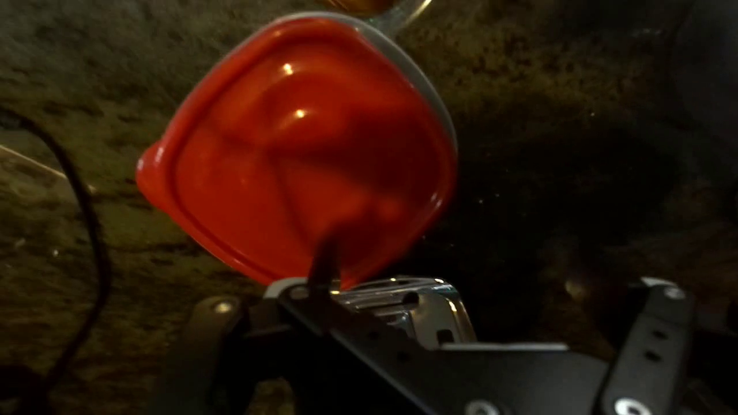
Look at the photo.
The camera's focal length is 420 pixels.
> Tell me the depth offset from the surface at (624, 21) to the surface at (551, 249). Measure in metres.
0.107 m
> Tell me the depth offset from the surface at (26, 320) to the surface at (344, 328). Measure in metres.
-0.280 m
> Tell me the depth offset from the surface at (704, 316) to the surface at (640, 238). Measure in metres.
0.336 m
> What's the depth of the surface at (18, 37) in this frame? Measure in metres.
0.268 m
